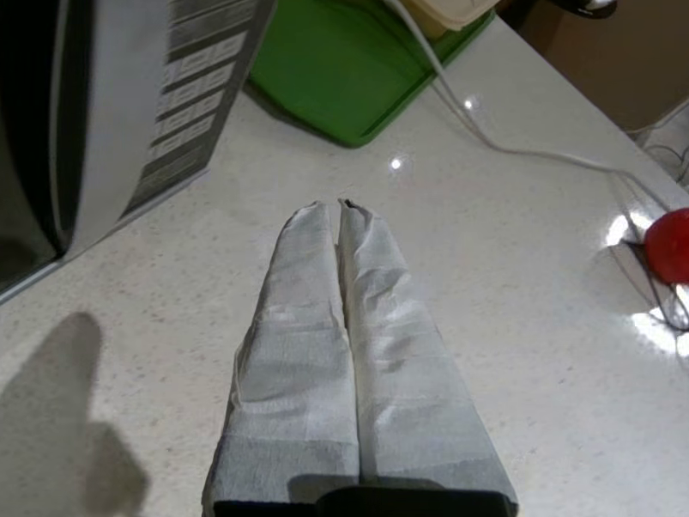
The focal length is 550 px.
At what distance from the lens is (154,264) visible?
342 millimetres

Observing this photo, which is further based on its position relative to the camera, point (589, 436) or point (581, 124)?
point (581, 124)

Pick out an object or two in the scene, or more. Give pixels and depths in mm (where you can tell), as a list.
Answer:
- white cable (502, 144)
- green tray (339, 63): 506 mm

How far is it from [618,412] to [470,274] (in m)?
0.171

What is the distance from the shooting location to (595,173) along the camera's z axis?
63.1cm

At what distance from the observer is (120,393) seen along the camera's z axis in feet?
0.972

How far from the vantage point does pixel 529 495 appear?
0.402 m

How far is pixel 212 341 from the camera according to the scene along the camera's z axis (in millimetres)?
336

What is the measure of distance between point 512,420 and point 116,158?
34.8cm

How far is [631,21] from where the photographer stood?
1640 mm

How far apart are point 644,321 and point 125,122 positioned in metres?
0.529

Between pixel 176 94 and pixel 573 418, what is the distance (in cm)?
39.2

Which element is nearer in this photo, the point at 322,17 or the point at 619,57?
the point at 322,17

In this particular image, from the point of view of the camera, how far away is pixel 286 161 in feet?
1.417

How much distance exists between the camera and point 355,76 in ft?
1.672

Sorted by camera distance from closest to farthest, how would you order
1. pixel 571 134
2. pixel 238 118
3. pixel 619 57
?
pixel 238 118
pixel 571 134
pixel 619 57

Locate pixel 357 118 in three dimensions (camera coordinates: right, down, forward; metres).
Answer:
(0.010, -0.122, 0.488)

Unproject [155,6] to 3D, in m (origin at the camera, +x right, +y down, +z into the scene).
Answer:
(-0.059, -0.078, 0.164)
